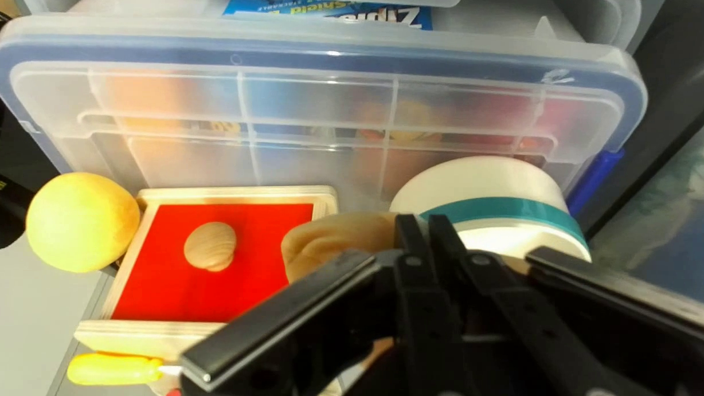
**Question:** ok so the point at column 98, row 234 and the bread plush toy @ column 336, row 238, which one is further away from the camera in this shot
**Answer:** The point at column 98, row 234.

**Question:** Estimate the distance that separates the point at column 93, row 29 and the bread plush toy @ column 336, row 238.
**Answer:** 18.2 centimetres.

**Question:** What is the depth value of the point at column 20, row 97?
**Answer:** 24.9 centimetres.

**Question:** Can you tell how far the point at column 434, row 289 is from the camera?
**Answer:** 10.6 centimetres.

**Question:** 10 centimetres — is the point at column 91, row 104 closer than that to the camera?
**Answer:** No.

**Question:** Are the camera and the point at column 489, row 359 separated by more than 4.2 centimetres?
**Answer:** Yes.

